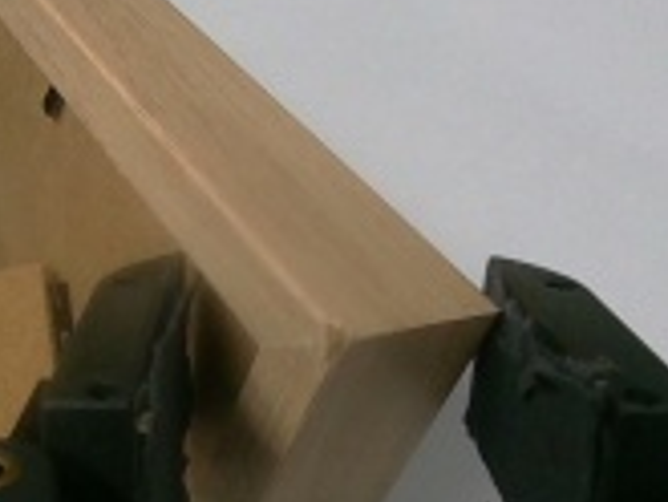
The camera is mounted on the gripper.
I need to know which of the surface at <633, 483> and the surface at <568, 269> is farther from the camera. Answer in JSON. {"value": "surface at <568, 269>"}
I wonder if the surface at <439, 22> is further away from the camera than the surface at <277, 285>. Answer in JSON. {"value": true}
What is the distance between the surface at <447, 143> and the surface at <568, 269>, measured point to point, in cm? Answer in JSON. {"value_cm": 5.5}
